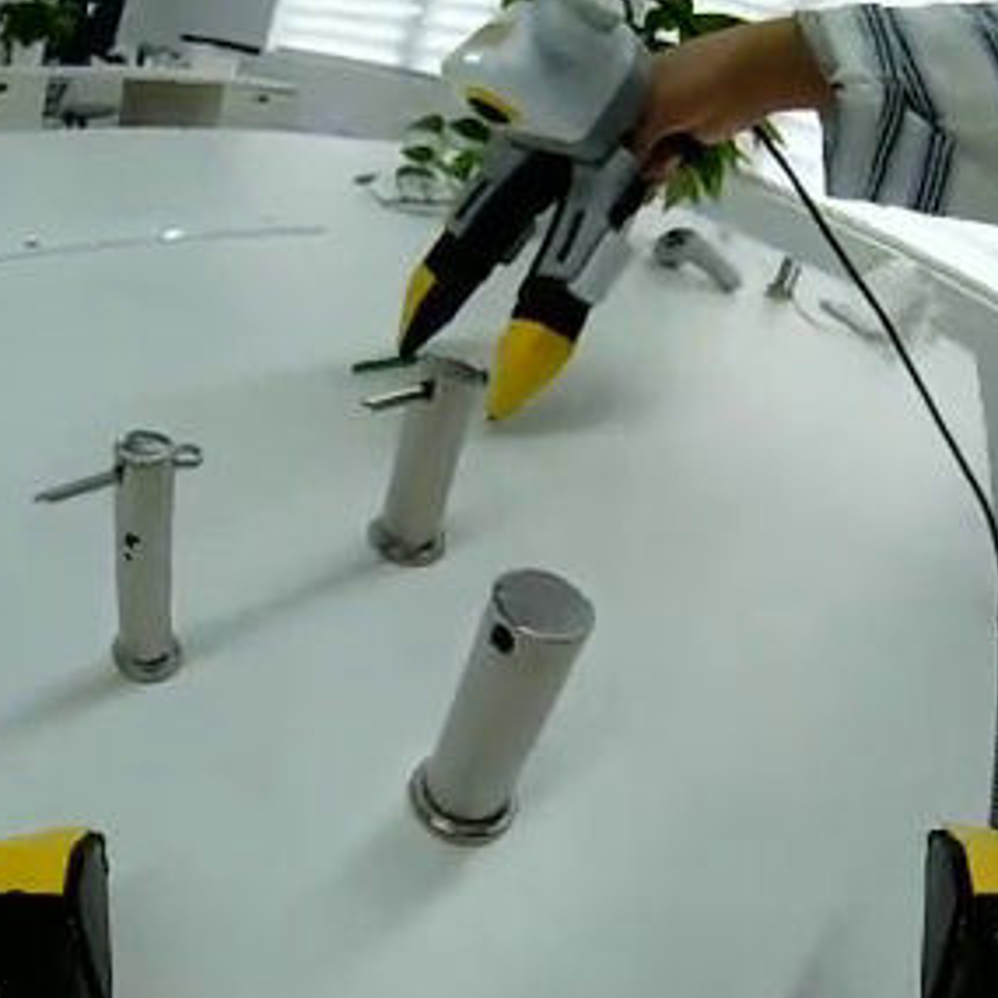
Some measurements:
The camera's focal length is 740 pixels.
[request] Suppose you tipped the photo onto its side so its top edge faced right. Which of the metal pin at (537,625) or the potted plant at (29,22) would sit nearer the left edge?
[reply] The metal pin
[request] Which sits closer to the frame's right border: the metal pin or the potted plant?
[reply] The metal pin
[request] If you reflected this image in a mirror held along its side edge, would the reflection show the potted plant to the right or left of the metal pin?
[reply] Right
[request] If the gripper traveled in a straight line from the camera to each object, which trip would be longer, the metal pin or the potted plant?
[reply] The potted plant
